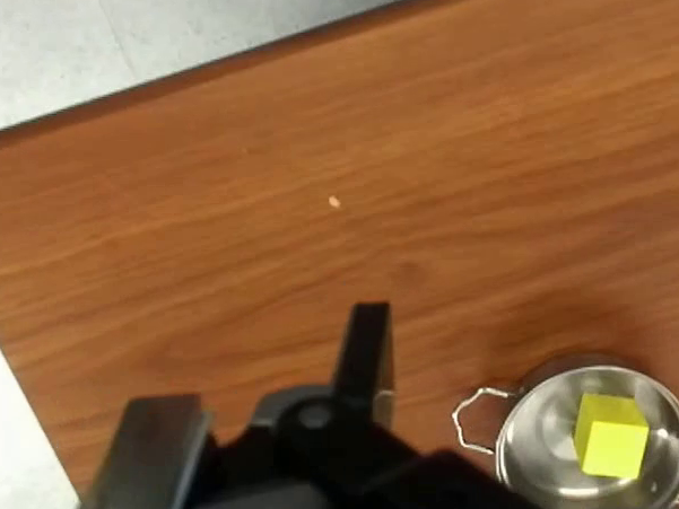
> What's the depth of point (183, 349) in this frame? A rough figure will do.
45 cm
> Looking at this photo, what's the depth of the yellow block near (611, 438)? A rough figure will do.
40 cm
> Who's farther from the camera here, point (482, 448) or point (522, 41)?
Point (482, 448)
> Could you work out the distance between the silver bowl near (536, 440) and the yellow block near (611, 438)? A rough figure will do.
5 cm
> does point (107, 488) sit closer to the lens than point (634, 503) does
Yes
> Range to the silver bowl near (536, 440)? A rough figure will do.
44 cm
